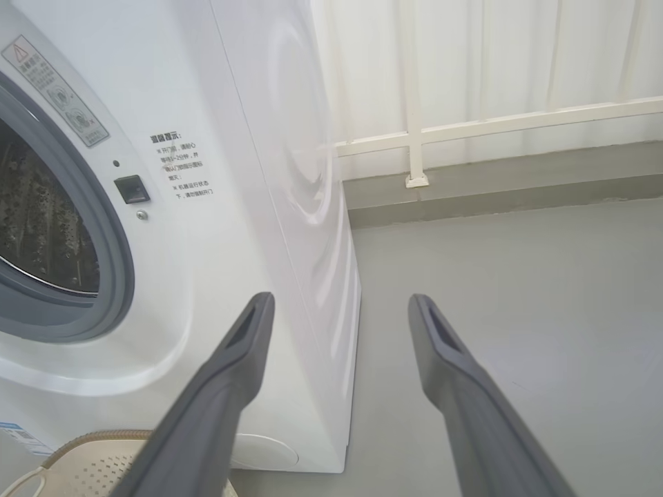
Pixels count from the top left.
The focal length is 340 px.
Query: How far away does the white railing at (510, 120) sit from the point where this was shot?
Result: 91.6 cm.
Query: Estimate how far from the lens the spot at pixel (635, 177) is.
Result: 85.7 cm.
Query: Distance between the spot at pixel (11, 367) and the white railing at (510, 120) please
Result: 115.6 cm.
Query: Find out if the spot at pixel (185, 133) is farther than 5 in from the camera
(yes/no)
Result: Yes.
